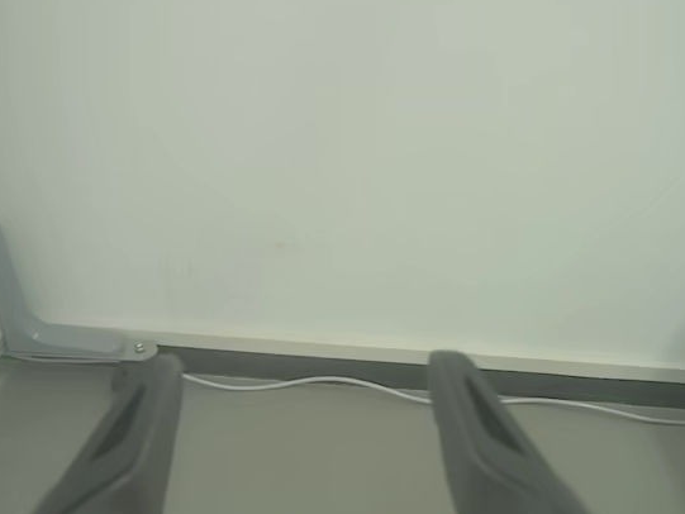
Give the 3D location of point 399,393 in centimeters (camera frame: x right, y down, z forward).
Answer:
(8.5, 19.7, 88.4)

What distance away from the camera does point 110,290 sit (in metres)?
0.856

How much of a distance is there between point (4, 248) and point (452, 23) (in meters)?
0.608

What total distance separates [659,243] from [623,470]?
0.960 ft

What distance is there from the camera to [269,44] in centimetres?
69.9

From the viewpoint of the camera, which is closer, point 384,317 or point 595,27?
point 595,27

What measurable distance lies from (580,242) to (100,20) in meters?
0.621

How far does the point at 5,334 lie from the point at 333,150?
51.4 centimetres

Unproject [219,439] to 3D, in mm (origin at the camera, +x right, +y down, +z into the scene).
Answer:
(-159, 239, 785)

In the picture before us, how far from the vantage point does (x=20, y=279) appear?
33.50 inches

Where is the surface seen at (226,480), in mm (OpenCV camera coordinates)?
(-139, 270, 721)

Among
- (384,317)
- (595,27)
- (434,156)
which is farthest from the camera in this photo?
(384,317)

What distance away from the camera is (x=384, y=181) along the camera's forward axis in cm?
76.8

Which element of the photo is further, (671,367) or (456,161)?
(671,367)

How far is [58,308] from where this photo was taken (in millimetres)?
874

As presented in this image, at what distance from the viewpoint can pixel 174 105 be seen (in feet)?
2.404

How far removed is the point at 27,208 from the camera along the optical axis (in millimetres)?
800

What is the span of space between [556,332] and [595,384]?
0.110 metres

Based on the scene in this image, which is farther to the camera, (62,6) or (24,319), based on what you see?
(24,319)

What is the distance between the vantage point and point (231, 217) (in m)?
0.798

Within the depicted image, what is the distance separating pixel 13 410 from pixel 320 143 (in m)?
0.550

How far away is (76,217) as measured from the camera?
80.3 cm

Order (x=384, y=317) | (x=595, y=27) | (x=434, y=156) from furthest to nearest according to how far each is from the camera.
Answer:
1. (x=384, y=317)
2. (x=434, y=156)
3. (x=595, y=27)
